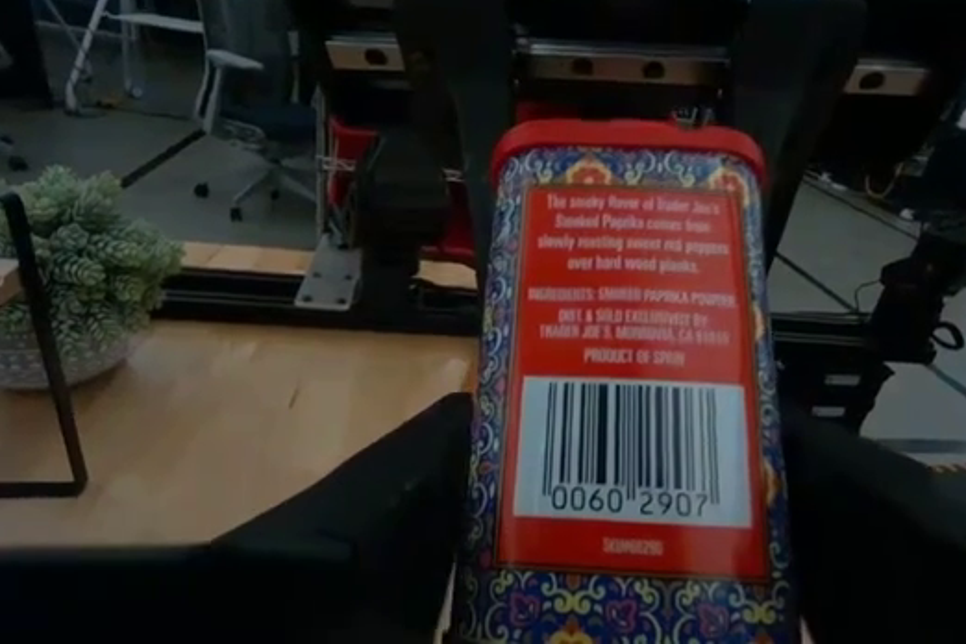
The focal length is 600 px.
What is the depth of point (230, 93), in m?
2.858
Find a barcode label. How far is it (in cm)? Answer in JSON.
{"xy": [631, 443], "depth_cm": 8.1}
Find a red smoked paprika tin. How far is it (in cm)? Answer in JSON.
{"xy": [628, 548], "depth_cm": 7.6}
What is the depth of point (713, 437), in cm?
8.1
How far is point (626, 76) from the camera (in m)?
0.168
